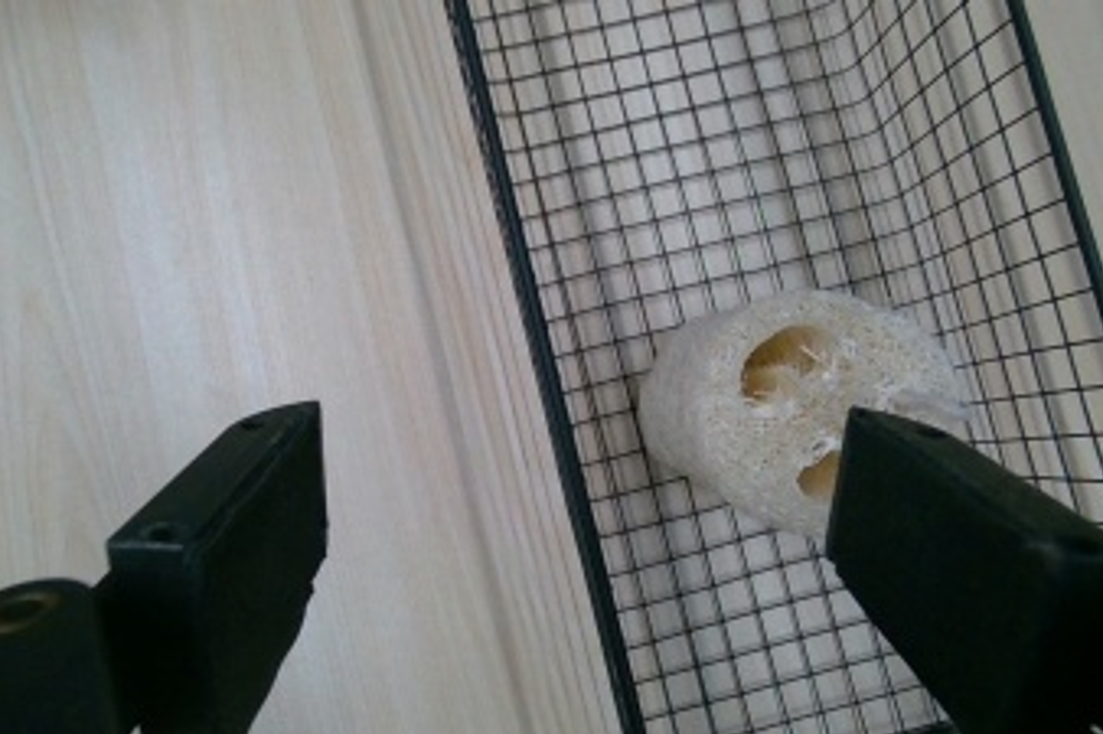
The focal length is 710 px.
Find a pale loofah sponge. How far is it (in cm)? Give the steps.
Pixel: (765, 367)
Opposite edges: (695, 478), (893, 313)
Size in the image = sqrt((893 - 695)^2 + (478 - 313)^2) = 258 px
True size ≈ 6.3 cm
Depth = focal length * true size / size in the image = 710 * 6.3 / 258 = 17.3 cm
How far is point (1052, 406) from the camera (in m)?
0.25
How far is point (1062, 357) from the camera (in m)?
0.26
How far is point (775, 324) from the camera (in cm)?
17.5
